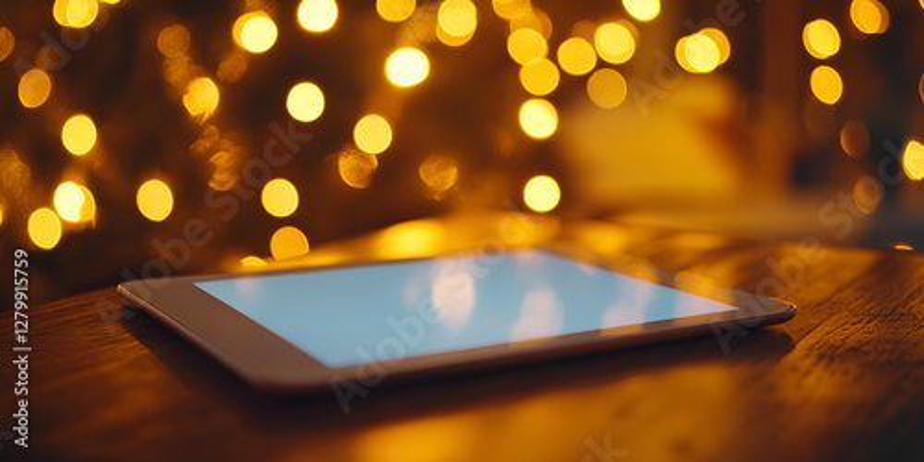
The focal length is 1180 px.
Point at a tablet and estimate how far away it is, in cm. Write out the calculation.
Location: (435, 315)
Endpoints: (135, 303), (784, 303)
Apparent span = 784 − 135 = 649 px
Actual span ≈ 26.5 cm
Depth = focal length × actual span ÷ apparent span = 1180 × 26.5 ÷ 649 = 48.2 cm
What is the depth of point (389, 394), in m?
0.412
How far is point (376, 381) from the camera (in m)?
0.406
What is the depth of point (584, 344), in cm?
44.0
